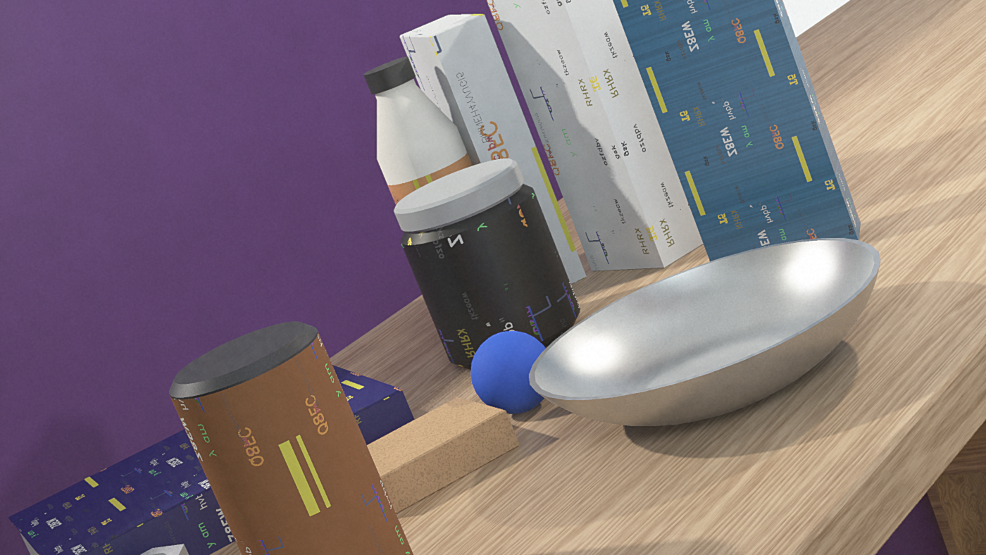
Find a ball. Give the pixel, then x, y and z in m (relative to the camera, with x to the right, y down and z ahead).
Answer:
(506, 371), at (0.007, 0.048, 0.922)

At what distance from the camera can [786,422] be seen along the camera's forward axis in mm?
792

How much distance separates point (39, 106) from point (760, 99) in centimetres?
62.3

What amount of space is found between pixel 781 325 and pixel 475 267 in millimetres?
197

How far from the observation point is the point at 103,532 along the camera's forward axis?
915 millimetres

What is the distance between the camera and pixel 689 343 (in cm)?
92.0

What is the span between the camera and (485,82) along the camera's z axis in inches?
44.21

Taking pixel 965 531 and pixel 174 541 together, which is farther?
pixel 965 531

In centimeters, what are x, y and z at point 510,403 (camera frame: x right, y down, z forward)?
(0.9, 6.4, 92.8)

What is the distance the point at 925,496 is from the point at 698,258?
127.5cm

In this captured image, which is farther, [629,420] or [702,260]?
[702,260]

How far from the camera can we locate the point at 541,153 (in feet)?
5.93

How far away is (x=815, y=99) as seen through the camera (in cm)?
100.9

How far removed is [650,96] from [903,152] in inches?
9.04

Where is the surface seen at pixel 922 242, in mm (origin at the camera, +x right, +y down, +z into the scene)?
(226, -18, 960)

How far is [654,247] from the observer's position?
1105 mm

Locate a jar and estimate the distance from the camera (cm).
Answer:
(485, 259), 102.1 cm

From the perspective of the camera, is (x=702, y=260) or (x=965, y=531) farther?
(x=965, y=531)

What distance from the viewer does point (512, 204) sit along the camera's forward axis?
1.03 metres
